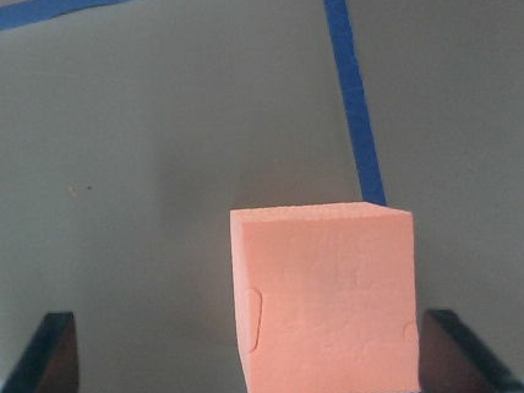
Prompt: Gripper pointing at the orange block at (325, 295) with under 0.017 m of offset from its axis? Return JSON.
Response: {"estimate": false}

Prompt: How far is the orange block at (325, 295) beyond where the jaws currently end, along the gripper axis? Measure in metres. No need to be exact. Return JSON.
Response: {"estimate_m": 0.03}

